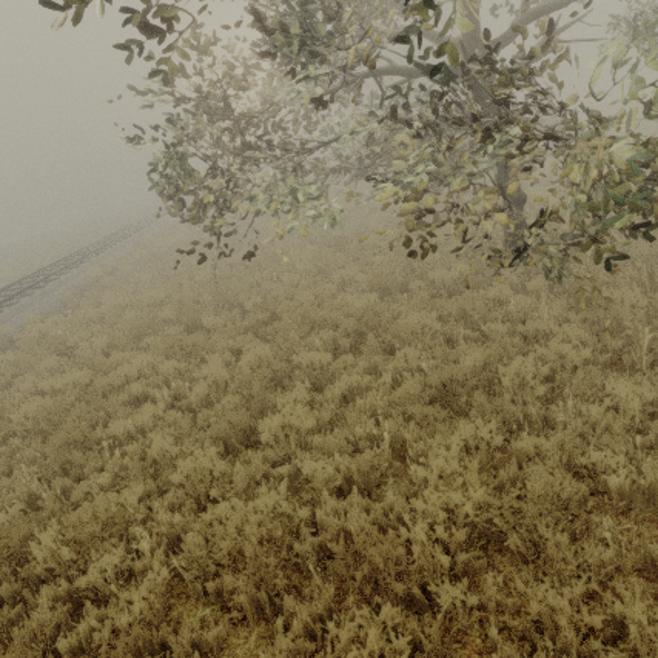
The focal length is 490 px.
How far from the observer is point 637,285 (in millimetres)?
7692

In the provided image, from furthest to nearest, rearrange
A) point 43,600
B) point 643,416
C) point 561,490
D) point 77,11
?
point 643,416 > point 43,600 > point 561,490 > point 77,11

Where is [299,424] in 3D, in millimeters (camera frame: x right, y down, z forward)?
(-357, 1116, 6059)

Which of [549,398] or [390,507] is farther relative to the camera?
[549,398]

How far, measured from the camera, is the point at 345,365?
26.6ft

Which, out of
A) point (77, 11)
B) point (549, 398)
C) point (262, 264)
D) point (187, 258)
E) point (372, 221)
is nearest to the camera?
point (77, 11)

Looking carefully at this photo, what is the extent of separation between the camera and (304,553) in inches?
185

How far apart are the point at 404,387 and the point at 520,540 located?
2418mm

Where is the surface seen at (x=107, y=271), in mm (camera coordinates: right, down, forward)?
(-9216, -2431, 20177)

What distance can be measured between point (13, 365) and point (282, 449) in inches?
332

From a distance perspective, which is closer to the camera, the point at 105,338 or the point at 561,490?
the point at 561,490

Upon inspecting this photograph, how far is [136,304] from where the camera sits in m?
14.4

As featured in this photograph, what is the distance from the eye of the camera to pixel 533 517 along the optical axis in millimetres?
4294

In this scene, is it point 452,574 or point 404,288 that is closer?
point 452,574

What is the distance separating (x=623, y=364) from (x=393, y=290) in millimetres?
5014

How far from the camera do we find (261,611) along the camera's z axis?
14.4ft

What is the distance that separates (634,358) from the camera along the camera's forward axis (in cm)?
640

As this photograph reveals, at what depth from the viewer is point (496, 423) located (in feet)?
17.9

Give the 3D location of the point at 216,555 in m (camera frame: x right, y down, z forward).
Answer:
(-0.98, 1.93, 4.48)

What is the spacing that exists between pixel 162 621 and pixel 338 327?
19.4ft

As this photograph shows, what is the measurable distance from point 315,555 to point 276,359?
3.86m

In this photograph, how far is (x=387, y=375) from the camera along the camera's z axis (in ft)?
23.0
